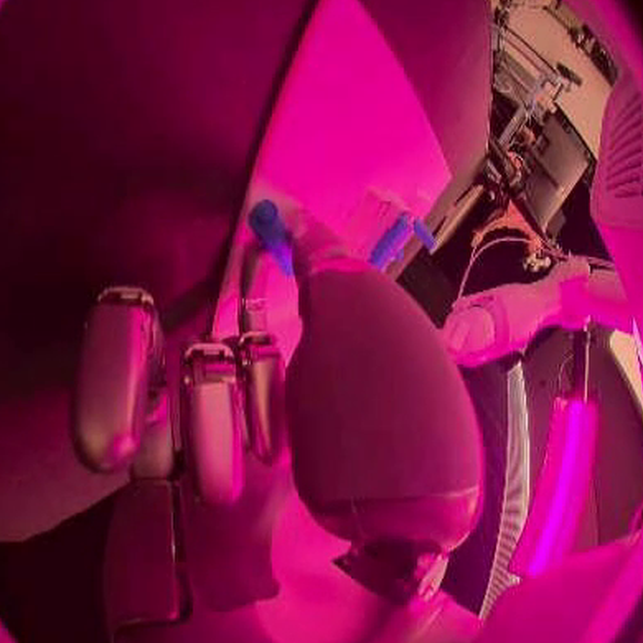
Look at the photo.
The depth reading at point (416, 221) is thirty centimetres.
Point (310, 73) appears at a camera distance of seven centimetres.
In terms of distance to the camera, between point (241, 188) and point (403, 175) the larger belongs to point (403, 175).
